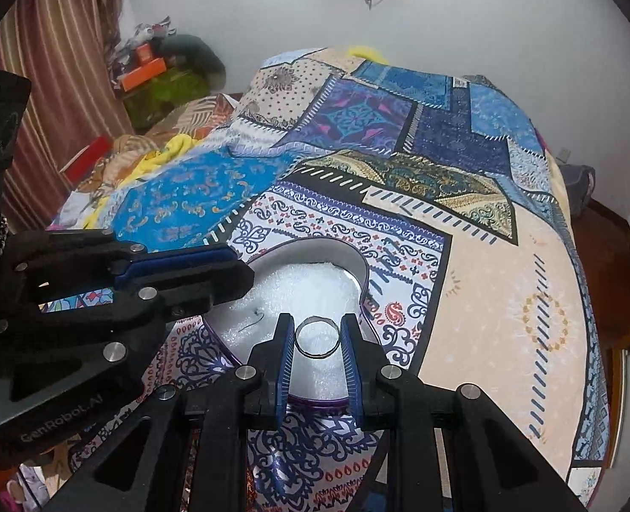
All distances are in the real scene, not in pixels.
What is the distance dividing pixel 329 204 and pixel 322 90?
0.405 meters

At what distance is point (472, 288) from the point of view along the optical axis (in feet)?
0.569

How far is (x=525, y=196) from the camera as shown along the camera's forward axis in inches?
11.20

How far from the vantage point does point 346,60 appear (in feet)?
1.852

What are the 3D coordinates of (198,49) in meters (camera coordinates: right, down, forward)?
(-0.684, -1.223, 1.084)

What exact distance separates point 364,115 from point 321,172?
0.912 ft

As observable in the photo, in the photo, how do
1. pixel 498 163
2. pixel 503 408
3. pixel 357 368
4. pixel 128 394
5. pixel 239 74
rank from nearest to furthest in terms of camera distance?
pixel 128 394 → pixel 357 368 → pixel 503 408 → pixel 498 163 → pixel 239 74

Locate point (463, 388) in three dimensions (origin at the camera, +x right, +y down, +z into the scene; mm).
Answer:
(46, 41, 64)

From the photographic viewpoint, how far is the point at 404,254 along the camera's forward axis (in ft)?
0.631

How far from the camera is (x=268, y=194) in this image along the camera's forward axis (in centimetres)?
22.8

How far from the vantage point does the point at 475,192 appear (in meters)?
0.241

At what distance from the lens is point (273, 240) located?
0.204m

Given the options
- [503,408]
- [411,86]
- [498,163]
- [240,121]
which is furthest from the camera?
[411,86]

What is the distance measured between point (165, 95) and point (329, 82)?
4.035 ft

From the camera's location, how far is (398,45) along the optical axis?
91.9cm

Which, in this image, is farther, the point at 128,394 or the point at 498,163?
the point at 498,163

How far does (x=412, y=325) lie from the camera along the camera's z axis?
159mm

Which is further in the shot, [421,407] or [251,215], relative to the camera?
[251,215]

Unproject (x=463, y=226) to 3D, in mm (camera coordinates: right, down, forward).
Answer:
(134, -27, 210)

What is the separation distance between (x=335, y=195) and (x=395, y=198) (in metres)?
0.055

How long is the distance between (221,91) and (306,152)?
1609 mm

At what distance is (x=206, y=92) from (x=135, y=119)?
0.521m

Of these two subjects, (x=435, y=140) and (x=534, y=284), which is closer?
(x=534, y=284)
